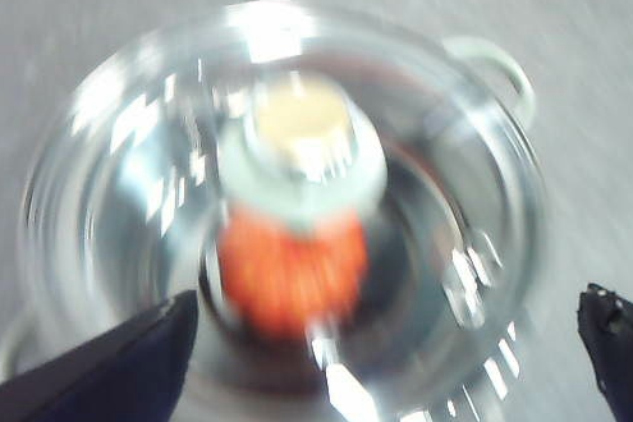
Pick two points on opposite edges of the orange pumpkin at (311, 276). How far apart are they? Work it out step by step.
True size ≈ 7.7 cm
Opposite edges: (222, 276), (364, 277)
Size in the image = √((364 − 222)² + (277 − 276)²) = 142 px
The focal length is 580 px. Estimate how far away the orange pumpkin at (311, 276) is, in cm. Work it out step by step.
Depth = focal length × true size ÷ size in the image = 580 × 7.7 ÷ 142 = 31.5 cm
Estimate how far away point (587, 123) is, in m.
0.492
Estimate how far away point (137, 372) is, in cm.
9.1
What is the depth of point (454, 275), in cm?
33.0
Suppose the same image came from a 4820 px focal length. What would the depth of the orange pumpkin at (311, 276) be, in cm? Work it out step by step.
Depth = focal length × true size ÷ size in the image = 4820 × 7.7 ÷ 142 = 261.4 cm
